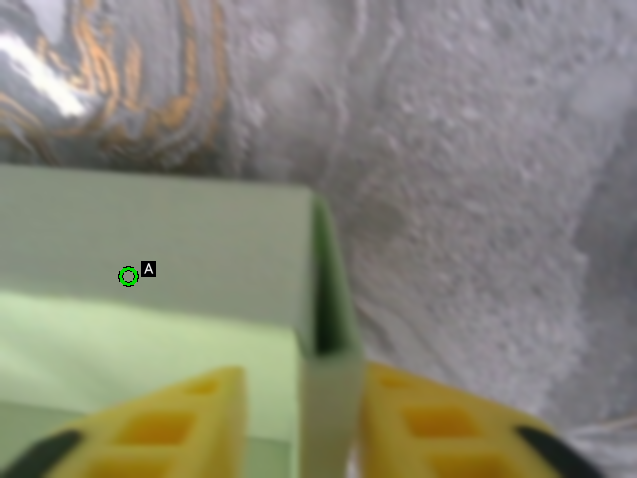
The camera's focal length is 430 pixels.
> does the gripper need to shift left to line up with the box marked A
yes
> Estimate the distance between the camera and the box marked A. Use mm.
70mm
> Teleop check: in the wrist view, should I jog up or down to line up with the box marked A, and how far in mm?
up: 34mm
